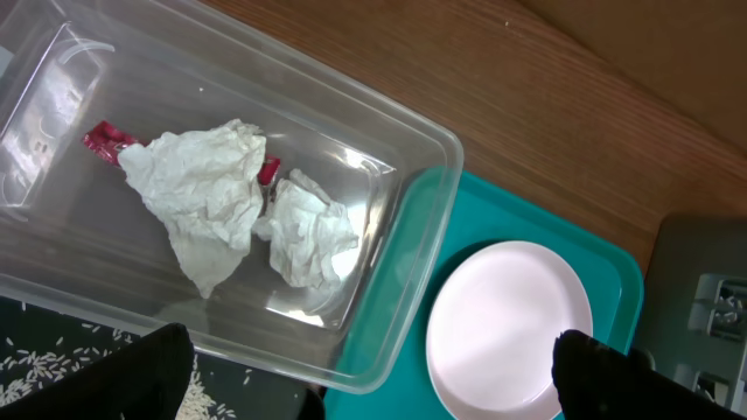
Is the teal tray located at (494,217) beyond where the jaws end up after a 200 mm advance along their pointing direction?
Answer:
yes
which way to nudge the arm for the teal tray, left or right
Answer:
right
